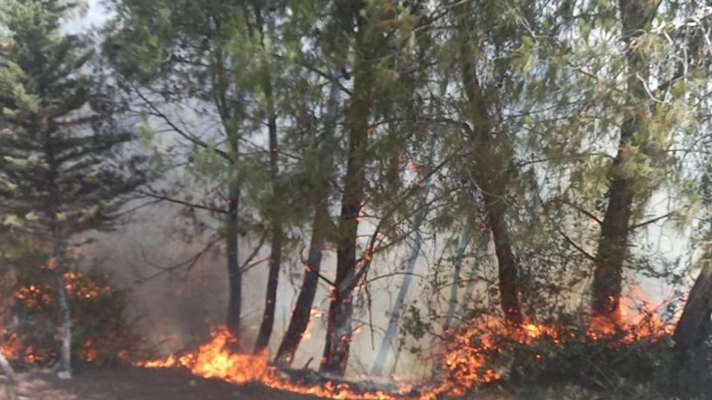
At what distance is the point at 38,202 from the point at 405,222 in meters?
4.03

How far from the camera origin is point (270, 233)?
8565mm

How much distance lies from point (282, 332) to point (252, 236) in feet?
12.9

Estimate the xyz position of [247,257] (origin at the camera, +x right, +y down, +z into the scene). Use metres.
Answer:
(-1.67, 0.90, 11.92)

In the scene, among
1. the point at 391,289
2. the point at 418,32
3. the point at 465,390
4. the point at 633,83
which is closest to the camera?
the point at 633,83

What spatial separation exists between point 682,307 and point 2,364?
7685 mm

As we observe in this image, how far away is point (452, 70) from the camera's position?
24.4 ft

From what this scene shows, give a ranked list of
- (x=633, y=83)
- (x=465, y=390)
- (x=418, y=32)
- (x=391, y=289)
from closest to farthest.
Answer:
(x=633, y=83) → (x=418, y=32) → (x=465, y=390) → (x=391, y=289)

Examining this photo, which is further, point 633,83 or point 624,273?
point 624,273

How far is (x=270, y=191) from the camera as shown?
25.2 ft

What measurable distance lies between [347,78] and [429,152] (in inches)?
45.4

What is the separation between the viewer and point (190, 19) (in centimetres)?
903

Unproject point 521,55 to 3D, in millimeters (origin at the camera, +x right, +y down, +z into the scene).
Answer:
(1357, -1189, 6242)

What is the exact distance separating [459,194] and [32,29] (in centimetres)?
470

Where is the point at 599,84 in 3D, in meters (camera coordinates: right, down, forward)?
(1.93, -0.91, 5.99)

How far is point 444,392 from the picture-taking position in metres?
8.93

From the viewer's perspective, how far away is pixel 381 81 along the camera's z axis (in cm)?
740

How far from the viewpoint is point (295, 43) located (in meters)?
7.69

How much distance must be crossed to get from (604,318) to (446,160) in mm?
2715

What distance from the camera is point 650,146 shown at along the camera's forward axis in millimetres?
5842

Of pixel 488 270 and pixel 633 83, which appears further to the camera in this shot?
pixel 488 270

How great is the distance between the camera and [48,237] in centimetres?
903

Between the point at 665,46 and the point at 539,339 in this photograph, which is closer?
the point at 665,46
